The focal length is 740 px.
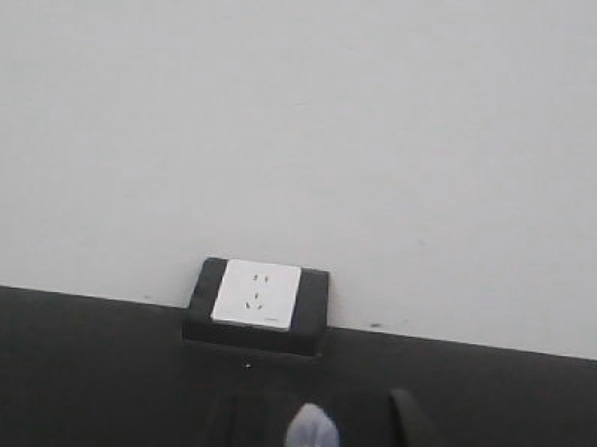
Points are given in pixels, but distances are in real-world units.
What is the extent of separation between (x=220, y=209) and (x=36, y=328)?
23.1 centimetres

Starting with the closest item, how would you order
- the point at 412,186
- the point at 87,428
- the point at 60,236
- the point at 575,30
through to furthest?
the point at 87,428 < the point at 575,30 < the point at 412,186 < the point at 60,236

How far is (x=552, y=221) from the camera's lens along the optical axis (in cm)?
76.4

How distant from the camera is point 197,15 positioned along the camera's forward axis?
2.531ft

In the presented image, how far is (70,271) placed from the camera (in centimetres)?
86.9

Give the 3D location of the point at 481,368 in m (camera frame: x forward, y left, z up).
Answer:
(0.749, -0.188, -0.150)

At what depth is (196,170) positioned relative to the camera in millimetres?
813

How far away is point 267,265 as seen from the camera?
81.2 cm

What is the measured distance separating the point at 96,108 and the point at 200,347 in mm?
288

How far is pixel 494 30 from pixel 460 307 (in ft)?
0.961

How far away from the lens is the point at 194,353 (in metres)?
0.740

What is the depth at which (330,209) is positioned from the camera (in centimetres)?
79.9

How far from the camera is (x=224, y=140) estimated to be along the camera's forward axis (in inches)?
31.46

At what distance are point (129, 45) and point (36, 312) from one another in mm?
310

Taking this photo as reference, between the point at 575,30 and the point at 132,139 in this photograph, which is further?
the point at 132,139

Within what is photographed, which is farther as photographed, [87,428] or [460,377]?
[460,377]

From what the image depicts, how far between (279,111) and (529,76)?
10.02 inches

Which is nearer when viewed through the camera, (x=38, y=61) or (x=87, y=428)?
(x=87, y=428)

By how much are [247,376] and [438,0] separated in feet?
1.353

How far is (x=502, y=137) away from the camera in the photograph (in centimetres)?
75.2

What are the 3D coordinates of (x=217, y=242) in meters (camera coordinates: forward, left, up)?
(0.830, 0.092, -0.021)

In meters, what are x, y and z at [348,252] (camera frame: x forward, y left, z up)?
(0.808, -0.055, -0.032)

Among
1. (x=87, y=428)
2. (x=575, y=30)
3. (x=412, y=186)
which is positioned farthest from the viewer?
(x=412, y=186)
